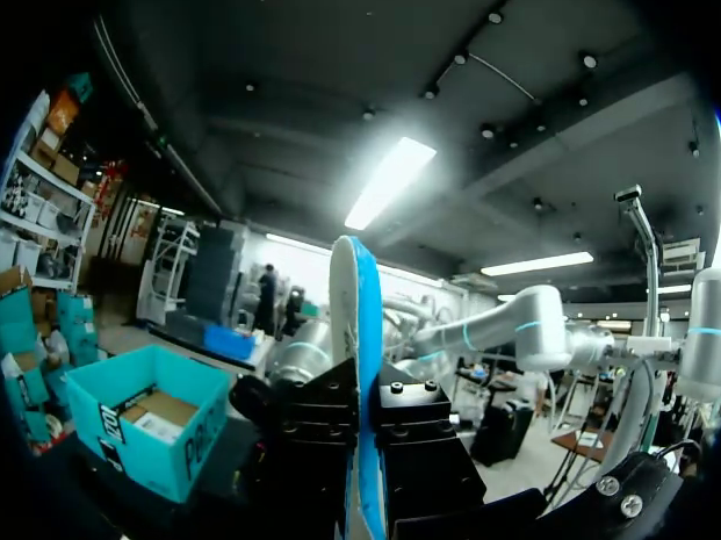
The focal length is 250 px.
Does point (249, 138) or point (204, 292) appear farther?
point (249, 138)

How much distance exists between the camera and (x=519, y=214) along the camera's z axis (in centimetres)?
273.2

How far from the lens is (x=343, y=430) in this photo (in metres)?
0.067

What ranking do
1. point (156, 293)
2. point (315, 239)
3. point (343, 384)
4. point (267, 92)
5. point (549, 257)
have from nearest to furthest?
point (343, 384) < point (267, 92) < point (156, 293) < point (549, 257) < point (315, 239)

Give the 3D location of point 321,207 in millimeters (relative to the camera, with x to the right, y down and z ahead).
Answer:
(-692, -1099, 4180)

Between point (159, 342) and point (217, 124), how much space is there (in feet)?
9.289

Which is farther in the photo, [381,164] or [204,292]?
[381,164]

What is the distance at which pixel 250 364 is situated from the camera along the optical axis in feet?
4.073

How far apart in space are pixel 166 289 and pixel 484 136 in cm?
419.4

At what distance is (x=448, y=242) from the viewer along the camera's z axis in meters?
4.179

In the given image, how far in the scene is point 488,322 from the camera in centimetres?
50.3

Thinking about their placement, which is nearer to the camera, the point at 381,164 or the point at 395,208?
the point at 381,164

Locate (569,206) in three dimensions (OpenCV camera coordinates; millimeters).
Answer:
(2600, -814, 2159)

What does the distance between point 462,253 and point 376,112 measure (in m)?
3.248

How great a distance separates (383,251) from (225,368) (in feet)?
12.561

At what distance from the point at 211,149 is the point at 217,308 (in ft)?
9.402

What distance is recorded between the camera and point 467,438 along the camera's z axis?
1.610 meters

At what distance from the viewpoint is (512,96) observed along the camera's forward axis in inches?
51.61

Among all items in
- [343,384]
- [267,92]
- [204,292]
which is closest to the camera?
[343,384]

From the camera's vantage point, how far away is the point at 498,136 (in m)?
1.765

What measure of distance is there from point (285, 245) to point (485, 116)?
398.1cm

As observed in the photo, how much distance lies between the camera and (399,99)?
177.8 cm

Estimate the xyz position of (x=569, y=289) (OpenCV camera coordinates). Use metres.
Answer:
(4.739, 0.426, 4.069)
